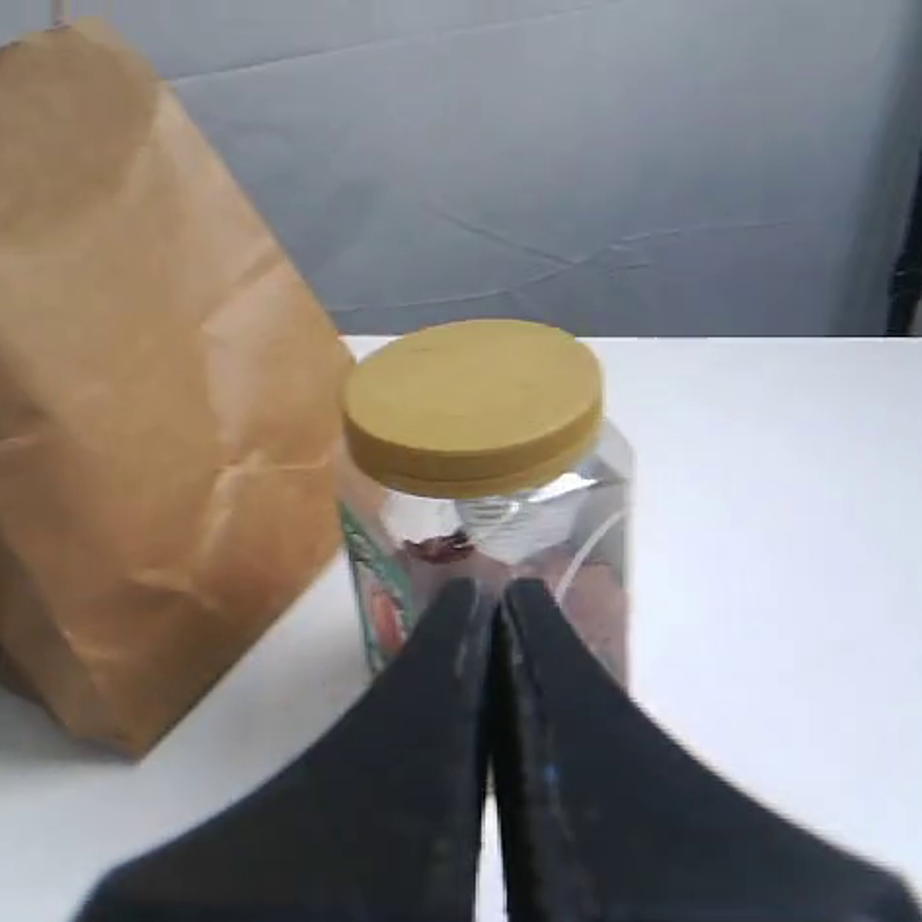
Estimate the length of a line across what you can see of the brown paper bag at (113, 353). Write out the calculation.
Actual span ≈ 26.7 cm
Edge pixels: (6, 48), (225, 669)
Span in pixels = √((225 − 6)² + (669 − 48)²) = 658 px
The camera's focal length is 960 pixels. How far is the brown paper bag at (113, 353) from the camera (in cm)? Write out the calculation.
Depth = focal length × actual span / span in pixels = 960 × 26.7 / 658 = 39.0 cm
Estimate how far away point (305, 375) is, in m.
0.478
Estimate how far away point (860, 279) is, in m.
0.876
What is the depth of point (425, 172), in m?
0.876
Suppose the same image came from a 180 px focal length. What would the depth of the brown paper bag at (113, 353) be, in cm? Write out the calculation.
Depth = focal length × actual span / span in pixels = 180 × 26.7 / 658 = 7.3 cm
